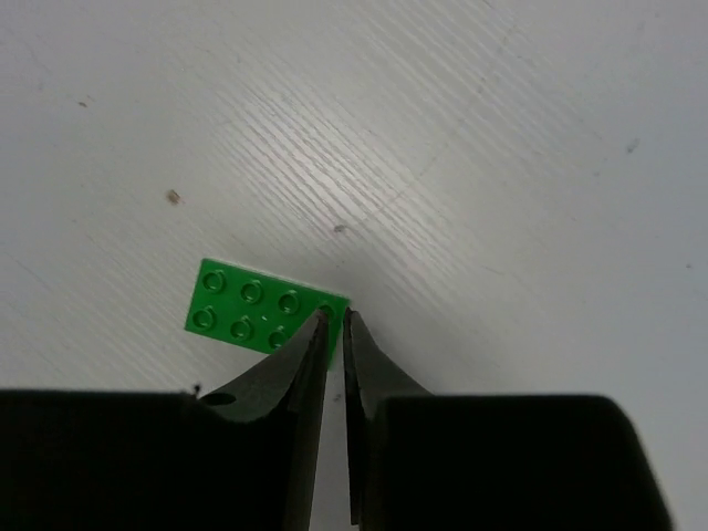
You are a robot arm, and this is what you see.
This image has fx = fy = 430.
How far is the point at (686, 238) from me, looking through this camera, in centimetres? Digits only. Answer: 18.7
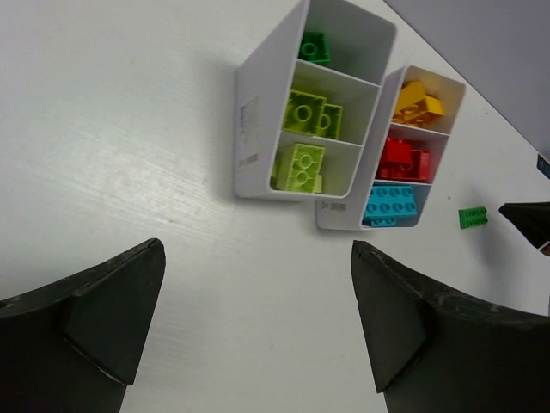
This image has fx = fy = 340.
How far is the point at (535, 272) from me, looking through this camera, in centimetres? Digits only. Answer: 67.4
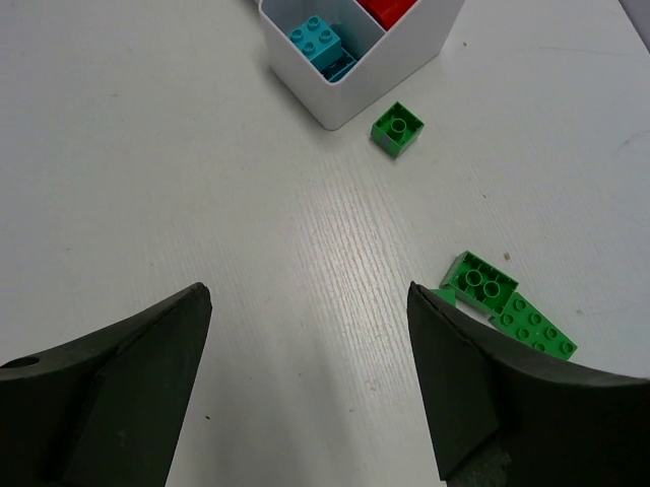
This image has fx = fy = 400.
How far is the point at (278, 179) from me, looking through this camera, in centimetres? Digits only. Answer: 34.7
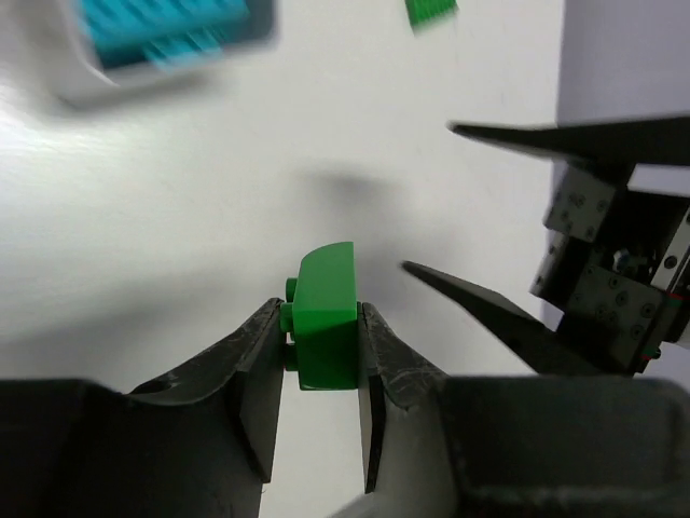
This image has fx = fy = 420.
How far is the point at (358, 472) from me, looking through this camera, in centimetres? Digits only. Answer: 41.4
